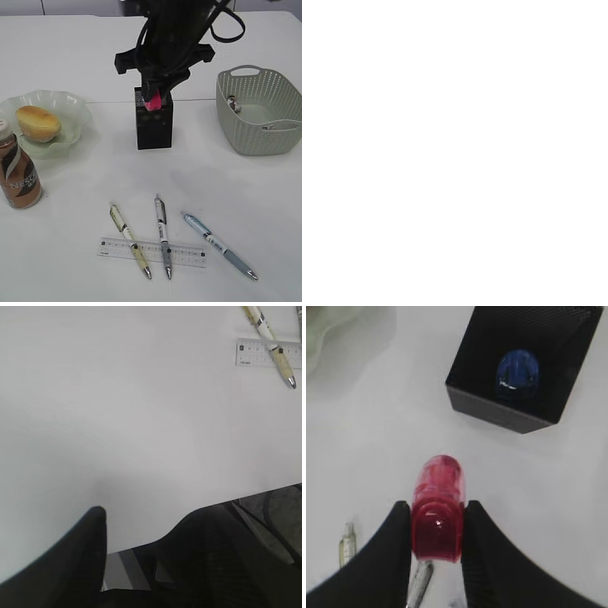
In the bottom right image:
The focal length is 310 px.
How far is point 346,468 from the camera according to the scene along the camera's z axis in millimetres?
297

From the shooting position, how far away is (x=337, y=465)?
0.298 meters

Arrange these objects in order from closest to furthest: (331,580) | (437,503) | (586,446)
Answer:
(331,580) < (437,503) < (586,446)

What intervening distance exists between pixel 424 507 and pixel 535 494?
0.657 feet

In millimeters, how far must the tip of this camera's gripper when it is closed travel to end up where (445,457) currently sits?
22

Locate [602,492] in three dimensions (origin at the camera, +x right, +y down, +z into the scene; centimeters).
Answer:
(12.8, 3.1, 28.5)

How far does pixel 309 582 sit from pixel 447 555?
0.250 m

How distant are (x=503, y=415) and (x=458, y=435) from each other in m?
0.080

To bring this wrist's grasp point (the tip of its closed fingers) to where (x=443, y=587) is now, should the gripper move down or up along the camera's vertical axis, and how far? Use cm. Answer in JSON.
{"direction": "down", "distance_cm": 10.1}

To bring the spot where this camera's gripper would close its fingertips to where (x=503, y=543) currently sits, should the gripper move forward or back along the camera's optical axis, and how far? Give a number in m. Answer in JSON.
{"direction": "back", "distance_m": 0.034}

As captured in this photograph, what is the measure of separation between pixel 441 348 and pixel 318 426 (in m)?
0.142

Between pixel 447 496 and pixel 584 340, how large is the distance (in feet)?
0.429

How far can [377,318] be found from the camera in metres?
0.289

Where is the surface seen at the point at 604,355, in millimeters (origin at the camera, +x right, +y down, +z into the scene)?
(130, -90, 281)

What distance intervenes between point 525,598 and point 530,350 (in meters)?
0.242

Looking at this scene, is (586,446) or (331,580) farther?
(586,446)

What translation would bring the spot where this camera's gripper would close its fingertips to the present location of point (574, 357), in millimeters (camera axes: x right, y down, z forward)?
(77, -79, 62)

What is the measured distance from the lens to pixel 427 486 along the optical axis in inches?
4.41

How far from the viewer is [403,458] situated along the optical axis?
0.963 feet

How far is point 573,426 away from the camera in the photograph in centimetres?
28.5

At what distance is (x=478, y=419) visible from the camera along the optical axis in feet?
0.948

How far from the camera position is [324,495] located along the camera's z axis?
299mm

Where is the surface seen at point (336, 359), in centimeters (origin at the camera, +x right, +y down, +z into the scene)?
(-11.7, -9.5, 29.3)

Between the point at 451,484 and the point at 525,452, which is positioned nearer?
the point at 451,484

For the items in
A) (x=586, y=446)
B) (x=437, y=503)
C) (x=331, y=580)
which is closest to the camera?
(x=331, y=580)

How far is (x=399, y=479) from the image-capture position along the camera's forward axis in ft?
0.965

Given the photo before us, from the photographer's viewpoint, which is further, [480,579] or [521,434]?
[521,434]
